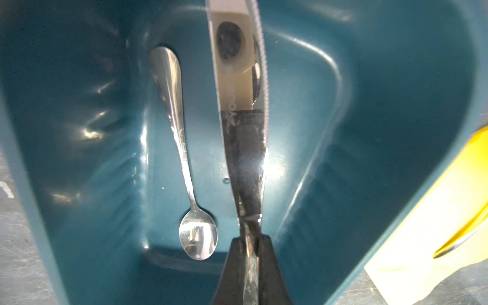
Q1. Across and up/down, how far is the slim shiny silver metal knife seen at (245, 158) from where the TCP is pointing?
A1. Right: 0mm, up: 56mm

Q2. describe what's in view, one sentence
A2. A dark gripper holds a silver knife over a teal bin with a metal spoon lying in it, and there's a yellow object on the grey surface at the right.

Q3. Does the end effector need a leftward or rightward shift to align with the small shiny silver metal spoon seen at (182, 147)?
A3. Left

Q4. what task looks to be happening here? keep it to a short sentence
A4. The gripper seems to be moving cutlery into or out of a bin.

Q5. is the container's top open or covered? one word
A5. Open

